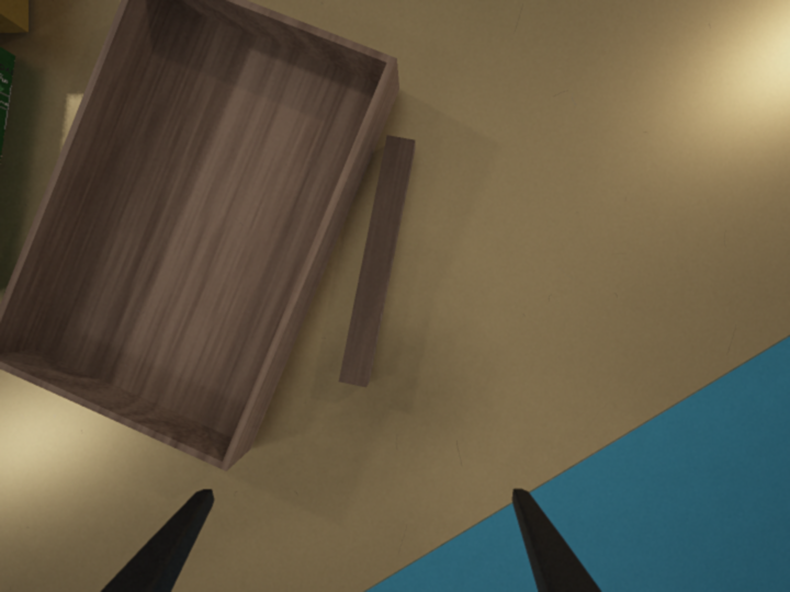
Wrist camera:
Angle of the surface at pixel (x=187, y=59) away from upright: 90°
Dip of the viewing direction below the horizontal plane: 87°
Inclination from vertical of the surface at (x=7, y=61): 0°
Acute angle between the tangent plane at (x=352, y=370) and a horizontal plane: 0°
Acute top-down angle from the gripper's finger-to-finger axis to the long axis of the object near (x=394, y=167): 78°
